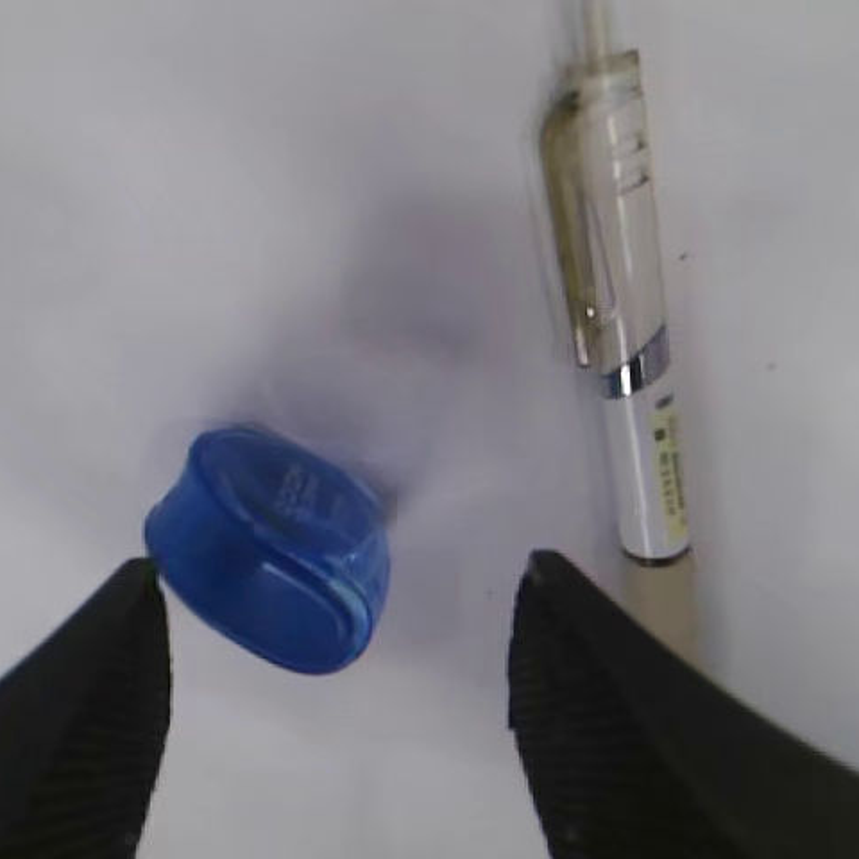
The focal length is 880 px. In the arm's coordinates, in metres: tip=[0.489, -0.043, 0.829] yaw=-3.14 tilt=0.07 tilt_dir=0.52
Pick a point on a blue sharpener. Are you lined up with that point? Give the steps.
Blue sharpener: pixel (272, 569)
Spot straight below the gripper: (339, 529)
Offset right in the image: about -0.009 m
Offset up in the image: about -0.003 m
Image right, in the arm's axes = (cos(yaw), sin(yaw)) = (cos(-3.14), sin(-3.14)) = (-1.000, -0.002)
Image up, in the arm's axes = (-sin(yaw), cos(yaw)) = (0.002, -1.000)
Move = offset right * image right + offset up * image up = -0.009 * (-1.000, -0.002) + (-0.003) * (0.002, -1.000) = (0.009, 0.003) m
Target = tip + move = (0.489, -0.043) + (0.009, 0.003) = (0.498, -0.040) m
Length of the move = sqrt(0.009^2 + 0.003^2) = 0.009 m
Lined up (within 0.02 m)? 0.009 < 0.02, so yes
